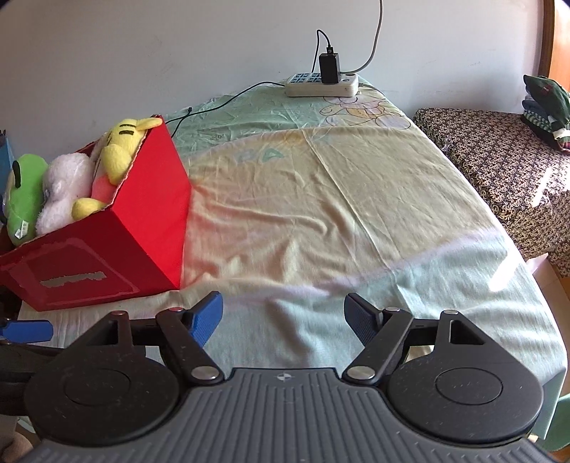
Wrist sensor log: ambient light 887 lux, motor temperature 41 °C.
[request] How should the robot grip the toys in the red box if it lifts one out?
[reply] Gently, with a light squeeze.
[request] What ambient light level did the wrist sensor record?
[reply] The wrist sensor recorded an ambient light level of 887 lux.
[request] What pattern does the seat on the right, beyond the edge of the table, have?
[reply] Dark speckles on a light background.
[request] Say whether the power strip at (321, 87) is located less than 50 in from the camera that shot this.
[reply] yes
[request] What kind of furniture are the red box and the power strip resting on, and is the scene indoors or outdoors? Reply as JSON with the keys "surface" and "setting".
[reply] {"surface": "table", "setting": "indoors"}
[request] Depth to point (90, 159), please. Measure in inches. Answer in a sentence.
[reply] Its depth is about 9.7 in.
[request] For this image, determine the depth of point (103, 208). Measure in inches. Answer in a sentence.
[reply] The camera is 6.9 in from point (103, 208).
